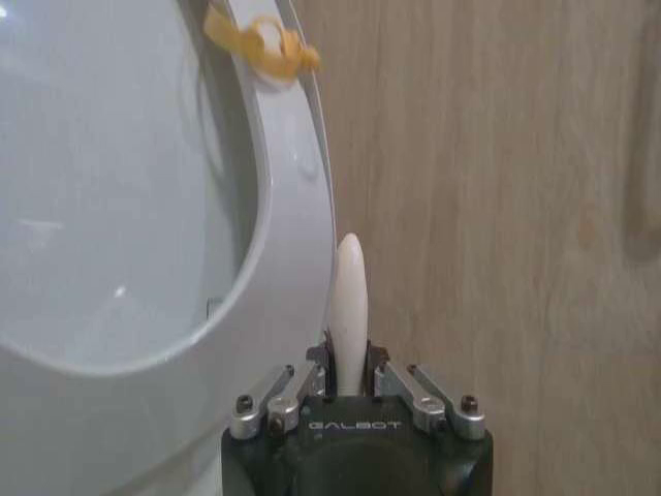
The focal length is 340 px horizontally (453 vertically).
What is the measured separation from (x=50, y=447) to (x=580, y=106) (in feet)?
1.880

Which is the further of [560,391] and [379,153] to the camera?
[379,153]

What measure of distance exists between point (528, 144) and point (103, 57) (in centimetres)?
49.5

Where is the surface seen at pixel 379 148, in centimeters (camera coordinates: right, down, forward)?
(8.8, -14.2, 60.9)

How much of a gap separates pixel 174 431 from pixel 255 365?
6.4cm

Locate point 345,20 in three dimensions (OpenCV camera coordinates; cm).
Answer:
(2.9, -35.1, 67.6)

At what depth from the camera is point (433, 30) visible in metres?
0.562

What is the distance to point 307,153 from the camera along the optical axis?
0.316 metres

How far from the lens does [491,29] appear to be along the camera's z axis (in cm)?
50.7

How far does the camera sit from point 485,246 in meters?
0.489

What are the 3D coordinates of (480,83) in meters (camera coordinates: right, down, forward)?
(0.229, -0.194, 0.510)

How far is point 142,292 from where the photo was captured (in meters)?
0.251

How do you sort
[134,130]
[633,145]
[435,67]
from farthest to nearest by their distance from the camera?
[435,67], [633,145], [134,130]

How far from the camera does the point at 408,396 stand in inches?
5.62

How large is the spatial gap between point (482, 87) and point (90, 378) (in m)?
0.543

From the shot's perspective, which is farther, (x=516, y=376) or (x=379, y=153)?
(x=379, y=153)

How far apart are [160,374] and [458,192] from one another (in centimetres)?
45.6

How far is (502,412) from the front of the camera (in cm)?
46.0

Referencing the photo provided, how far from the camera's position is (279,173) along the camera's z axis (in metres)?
0.283

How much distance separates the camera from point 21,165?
201 mm

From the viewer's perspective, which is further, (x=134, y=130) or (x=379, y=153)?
(x=379, y=153)

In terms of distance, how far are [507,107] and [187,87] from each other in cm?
43.0

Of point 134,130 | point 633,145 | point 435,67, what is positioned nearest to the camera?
point 134,130
